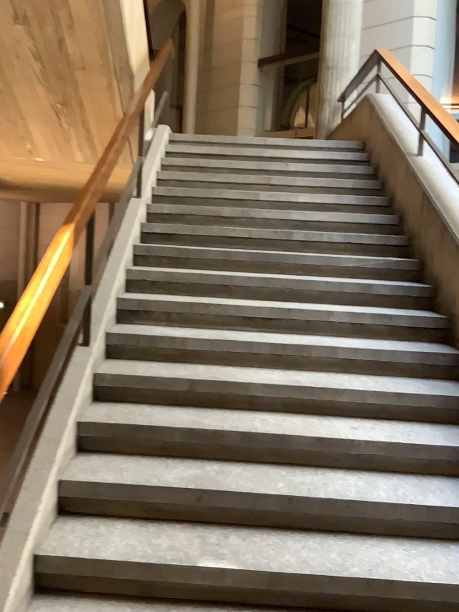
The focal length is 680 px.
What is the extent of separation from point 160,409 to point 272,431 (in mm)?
556

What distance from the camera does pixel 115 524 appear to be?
270 cm

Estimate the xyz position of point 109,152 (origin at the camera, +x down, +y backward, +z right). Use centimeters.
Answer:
(-87, -384, -69)

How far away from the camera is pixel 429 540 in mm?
2802

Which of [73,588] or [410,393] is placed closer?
[73,588]

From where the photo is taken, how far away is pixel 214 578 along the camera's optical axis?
8.17ft

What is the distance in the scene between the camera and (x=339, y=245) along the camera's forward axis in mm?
4836

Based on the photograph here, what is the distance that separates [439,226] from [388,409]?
1428 mm

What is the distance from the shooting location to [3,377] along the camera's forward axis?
2.05 meters

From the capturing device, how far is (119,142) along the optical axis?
3875 mm

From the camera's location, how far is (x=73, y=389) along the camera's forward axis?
9.47 ft

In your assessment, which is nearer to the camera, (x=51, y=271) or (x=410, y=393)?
(x=51, y=271)

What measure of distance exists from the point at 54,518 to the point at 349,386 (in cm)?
165

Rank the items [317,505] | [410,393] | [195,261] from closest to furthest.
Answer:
[317,505] → [410,393] → [195,261]

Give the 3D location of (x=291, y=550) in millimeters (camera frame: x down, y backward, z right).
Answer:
(914, -2635, 233)

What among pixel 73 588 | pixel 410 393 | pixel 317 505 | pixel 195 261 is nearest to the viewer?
pixel 73 588

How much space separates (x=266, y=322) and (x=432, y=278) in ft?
3.79

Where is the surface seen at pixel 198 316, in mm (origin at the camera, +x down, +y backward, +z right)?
(60, -4062, -182)

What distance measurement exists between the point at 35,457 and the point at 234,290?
196 centimetres

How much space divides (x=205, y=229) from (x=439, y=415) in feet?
7.32

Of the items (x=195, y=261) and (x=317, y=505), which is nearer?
(x=317, y=505)

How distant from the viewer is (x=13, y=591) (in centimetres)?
226

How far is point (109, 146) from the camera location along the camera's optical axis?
3862 millimetres
